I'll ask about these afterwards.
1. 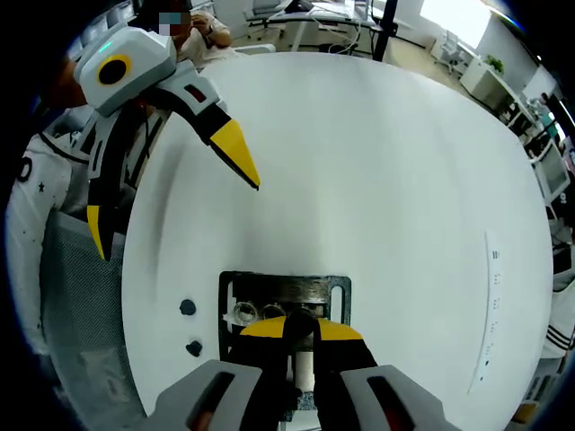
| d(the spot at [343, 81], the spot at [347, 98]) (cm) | 6 |
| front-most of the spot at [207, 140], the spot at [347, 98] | spot at [207, 140] |
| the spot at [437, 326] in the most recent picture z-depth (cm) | 17 |
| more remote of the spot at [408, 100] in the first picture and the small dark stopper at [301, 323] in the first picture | spot at [408, 100] in the first picture |
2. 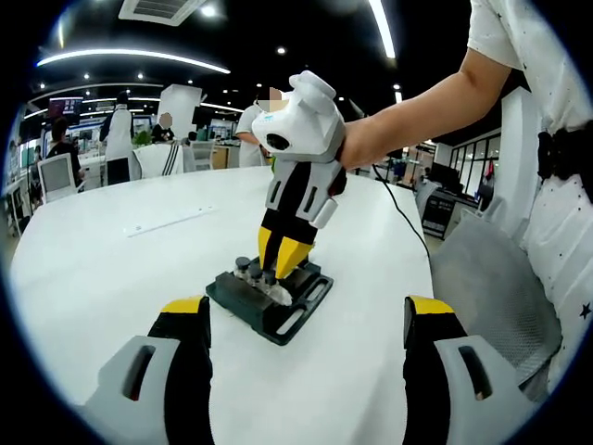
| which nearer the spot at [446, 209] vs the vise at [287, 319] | vise at [287, 319] |
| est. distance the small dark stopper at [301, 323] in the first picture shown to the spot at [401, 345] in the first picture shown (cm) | 15 |
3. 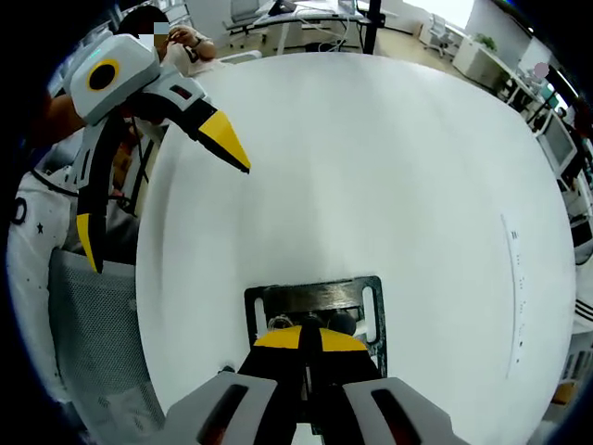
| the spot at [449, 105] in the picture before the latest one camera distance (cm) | 16 |
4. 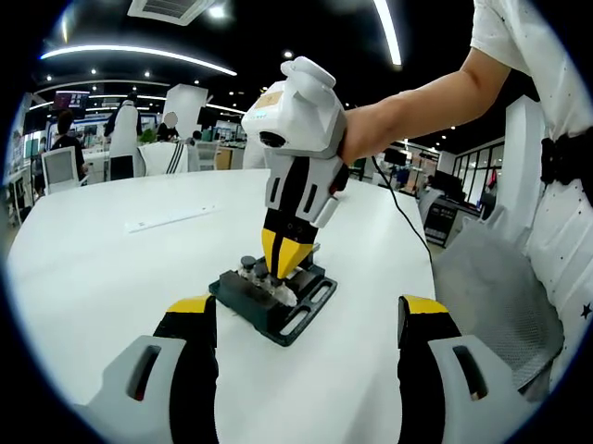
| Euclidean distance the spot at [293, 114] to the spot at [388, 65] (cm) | 388 |
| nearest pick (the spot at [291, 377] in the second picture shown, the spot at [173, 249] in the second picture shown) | spot at [291, 377] in the second picture shown |
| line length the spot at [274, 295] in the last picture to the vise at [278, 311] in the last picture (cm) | 2 |
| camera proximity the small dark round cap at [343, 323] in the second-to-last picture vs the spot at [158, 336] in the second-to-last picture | small dark round cap at [343, 323] in the second-to-last picture |
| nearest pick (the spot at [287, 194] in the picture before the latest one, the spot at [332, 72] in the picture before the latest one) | spot at [287, 194] in the picture before the latest one |
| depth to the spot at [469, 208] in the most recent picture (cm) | 221 |
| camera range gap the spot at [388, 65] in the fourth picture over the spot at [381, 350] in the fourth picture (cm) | 236 |
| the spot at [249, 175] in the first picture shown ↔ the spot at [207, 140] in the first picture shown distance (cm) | 4 |
